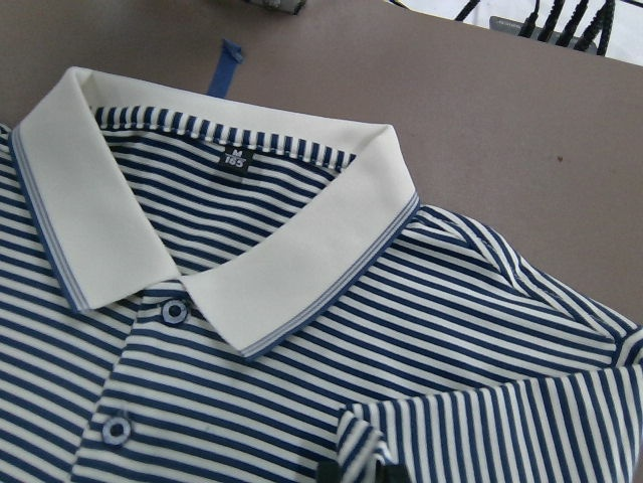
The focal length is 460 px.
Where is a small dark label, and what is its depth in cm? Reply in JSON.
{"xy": [235, 160], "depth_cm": 22.0}
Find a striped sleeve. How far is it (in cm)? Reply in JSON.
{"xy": [570, 428], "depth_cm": 19.4}
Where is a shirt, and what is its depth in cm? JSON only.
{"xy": [237, 301], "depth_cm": 19.8}
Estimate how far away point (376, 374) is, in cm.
19.9
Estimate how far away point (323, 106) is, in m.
0.246
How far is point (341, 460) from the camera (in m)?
0.168
